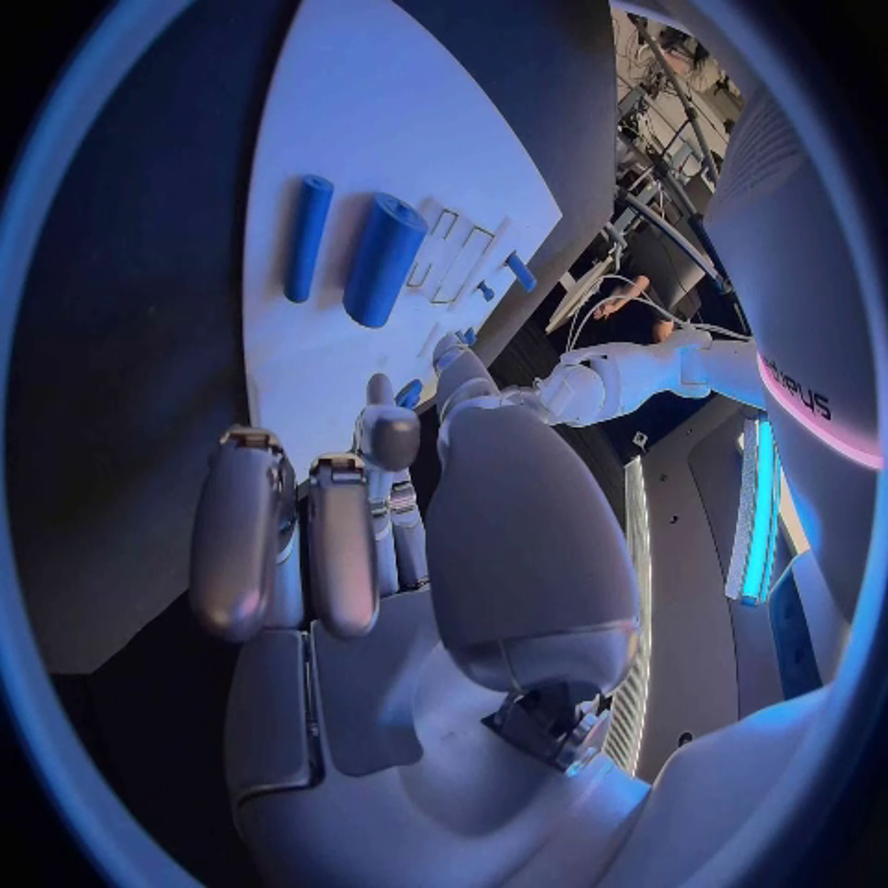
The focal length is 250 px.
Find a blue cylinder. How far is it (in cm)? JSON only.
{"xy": [393, 235], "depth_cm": 11.0}
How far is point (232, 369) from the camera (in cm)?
12.0
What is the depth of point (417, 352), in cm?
31.5
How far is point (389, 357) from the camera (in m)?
0.274
